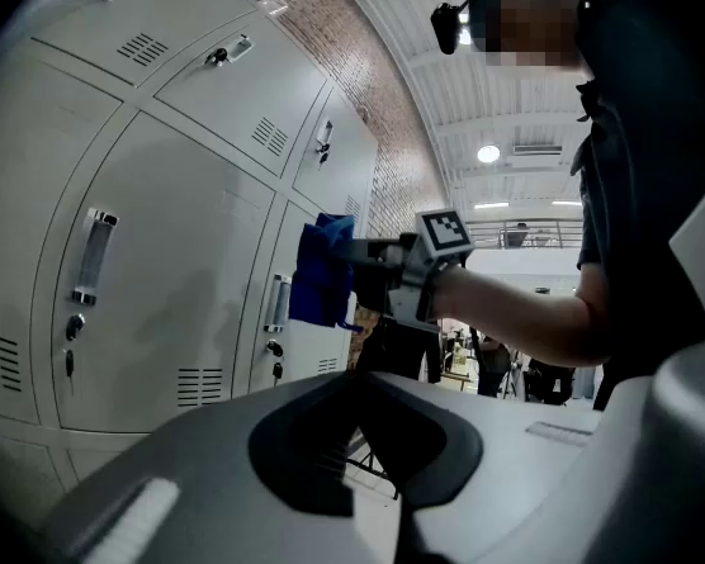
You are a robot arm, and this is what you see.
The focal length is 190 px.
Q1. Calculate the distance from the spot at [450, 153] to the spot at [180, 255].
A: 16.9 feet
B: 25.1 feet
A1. A: 16.9 feet

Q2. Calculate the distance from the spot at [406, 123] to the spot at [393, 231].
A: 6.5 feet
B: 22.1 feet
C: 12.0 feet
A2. A: 6.5 feet

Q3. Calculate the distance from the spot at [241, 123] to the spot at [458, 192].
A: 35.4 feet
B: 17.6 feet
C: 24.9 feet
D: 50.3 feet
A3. B: 17.6 feet

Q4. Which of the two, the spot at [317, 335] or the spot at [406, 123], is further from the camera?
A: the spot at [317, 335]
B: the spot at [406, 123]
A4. B: the spot at [406, 123]

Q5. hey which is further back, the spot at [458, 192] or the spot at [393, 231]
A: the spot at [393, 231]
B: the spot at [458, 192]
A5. B: the spot at [458, 192]

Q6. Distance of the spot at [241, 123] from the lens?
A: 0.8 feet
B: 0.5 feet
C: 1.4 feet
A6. A: 0.8 feet

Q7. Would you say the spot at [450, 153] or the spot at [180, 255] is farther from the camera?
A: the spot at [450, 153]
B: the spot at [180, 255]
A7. A: the spot at [450, 153]

